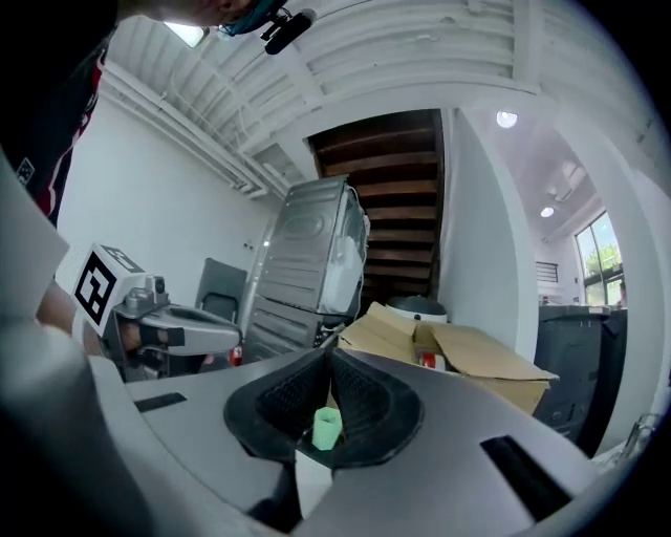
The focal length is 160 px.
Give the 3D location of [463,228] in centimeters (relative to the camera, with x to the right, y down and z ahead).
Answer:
(102.2, -31.5, 103.2)

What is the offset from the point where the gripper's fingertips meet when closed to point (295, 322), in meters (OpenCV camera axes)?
(-0.194, 0.224, 0.661)

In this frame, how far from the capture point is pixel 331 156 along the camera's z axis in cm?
146.3

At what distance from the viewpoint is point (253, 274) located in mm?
2265

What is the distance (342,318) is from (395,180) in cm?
142.3

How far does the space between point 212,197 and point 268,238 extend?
1.077 m

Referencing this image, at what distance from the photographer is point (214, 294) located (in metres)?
1.668

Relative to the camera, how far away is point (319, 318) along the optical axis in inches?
28.80

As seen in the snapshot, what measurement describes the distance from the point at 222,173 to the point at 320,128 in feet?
4.850

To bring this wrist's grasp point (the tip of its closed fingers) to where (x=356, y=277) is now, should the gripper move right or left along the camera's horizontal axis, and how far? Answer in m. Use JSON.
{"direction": "right", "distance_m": 0.151}

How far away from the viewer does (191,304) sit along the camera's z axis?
147.8 centimetres

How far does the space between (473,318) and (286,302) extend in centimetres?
108.5

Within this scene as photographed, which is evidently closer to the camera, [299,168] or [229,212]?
[299,168]

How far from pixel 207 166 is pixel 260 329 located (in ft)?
7.292

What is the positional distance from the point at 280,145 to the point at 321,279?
1.521 meters

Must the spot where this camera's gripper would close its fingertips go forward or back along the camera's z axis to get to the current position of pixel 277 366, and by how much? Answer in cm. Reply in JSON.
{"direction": "back", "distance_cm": 3.1}

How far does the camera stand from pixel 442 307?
3.565 ft

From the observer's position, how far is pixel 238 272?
198.0 cm

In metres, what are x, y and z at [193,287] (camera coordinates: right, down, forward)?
(-1.690, 0.240, 1.520)

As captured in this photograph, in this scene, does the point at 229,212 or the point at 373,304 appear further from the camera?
the point at 229,212

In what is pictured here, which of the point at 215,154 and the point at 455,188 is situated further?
the point at 215,154

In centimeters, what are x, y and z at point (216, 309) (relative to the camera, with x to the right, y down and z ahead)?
(-147.3, 52.4, 167.6)

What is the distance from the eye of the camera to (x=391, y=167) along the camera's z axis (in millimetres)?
1294

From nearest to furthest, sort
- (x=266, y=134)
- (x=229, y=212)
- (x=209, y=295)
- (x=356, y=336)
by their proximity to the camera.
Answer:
(x=356, y=336) → (x=266, y=134) → (x=209, y=295) → (x=229, y=212)

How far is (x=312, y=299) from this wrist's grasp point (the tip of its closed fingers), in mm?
673

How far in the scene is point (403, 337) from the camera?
672 millimetres

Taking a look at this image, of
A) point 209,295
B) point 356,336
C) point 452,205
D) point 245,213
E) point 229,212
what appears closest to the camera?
point 356,336
